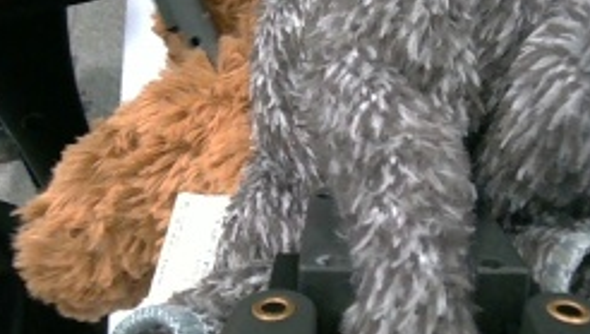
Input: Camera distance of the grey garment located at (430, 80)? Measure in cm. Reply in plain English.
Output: The camera is 8.6 centimeters from the grey garment located at (430, 80).
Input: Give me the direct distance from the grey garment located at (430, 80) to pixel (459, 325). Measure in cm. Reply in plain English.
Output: Roughly 4.0 centimeters in a straight line.
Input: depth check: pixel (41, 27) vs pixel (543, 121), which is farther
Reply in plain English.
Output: Pixel (41, 27) is further.
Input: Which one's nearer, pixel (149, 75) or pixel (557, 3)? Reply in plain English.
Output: Pixel (557, 3) is nearer the lens.
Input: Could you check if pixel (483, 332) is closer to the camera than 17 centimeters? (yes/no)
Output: yes
